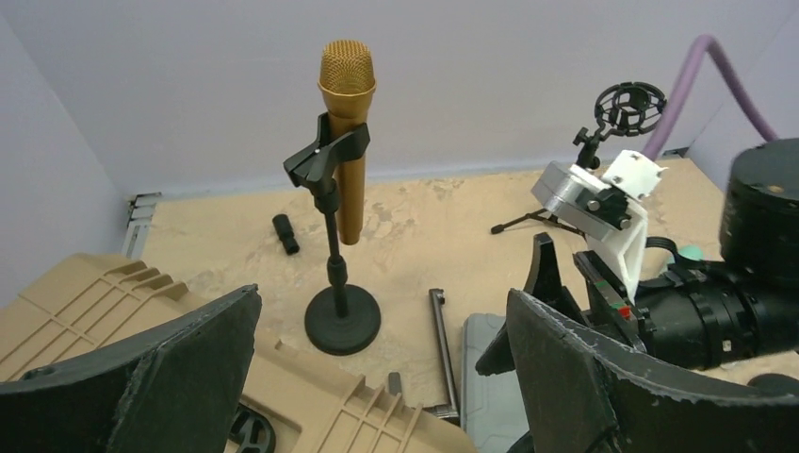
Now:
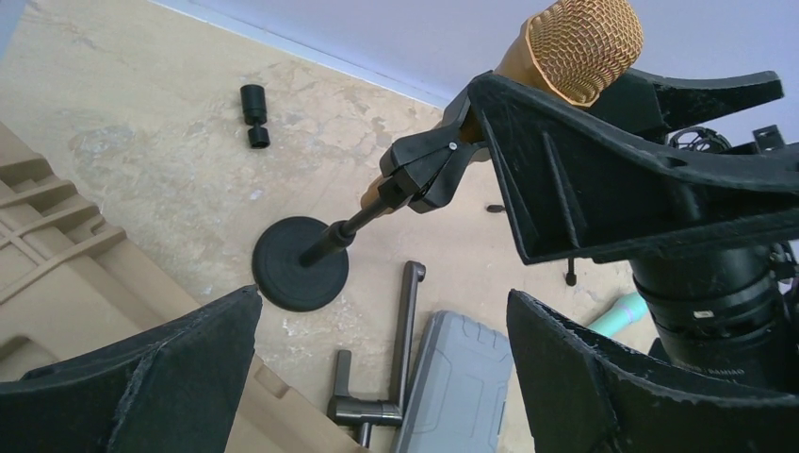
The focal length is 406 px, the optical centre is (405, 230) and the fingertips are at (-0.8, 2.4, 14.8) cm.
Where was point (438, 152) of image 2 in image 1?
[311, 157]
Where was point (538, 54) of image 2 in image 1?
[326, 86]
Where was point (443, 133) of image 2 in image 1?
[309, 148]
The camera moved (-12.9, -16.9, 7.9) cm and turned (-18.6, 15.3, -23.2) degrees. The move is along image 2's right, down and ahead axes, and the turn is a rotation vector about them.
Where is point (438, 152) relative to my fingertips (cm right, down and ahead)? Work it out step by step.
In image 1: (311, 157)
Lens distortion: small
Without the rotation = (311, 157) rotated by (18.6, -15.3, 23.2) degrees = (243, -73)
Shift in y = -73 − 152 = -225 px
Pixels from centre = -73 − 230 = -303 px
Depth = (focal length × move down − pixels from centre × move ahead) / shift = (406 × (-16.9) − (-303) × 7.9) / (-225) = (-6861.4 − (-2393.7)) / (-225) = -4467.7 / (-225) = 19.9 cm
Right of the camera = (x − centre x) × depth / focal length = (438 − 405) × 19.9 / 406 = 1.6 cm
Down from the camera = (y − centre y) × depth / focal length = (152 − 230) × 19.9 / 406 = -3.8 cm
Offset = (right, down, depth) − fingertips = (1.6, -3.8, 19.9) − (-0.8, 2.4, 14.8) = (2.4, -6.2, 5.1) cm
Between the fingers? no
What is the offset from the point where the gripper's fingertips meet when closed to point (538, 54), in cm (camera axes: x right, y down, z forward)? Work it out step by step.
In image 1: (326, 86)
Lens distortion: small
Without the rotation = (326, 86) rotated by (18.6, -15.3, 23.2) degrees = (293, -161)
Shift in x = 293 − 538 = -245 px
Pixels from centre = 293 − 405 = -112 px
Depth = (focal length × move right − pixels from centre × move ahead) / shift = (406 × (-12.9) − (-112) × 7.9) / (-245) = (-5237.4 − (-884.8)) / (-245) = -4352.6 / (-245) = 17.8 cm
Right of the camera = (x − centre x) × depth / focal length = (538 − 405) × 17.8 / 406 = 5.8 cm
Down from the camera = (y − centre y) × depth / focal length = (54 − 230) × 17.8 / 406 = -7.7 cm
Offset = (right, down, depth) − fingertips = (5.8, -7.7, 17.8) − (-0.8, 2.4, 14.8) = (6.6, -10.1, 3.0) cm
Between the fingers? no
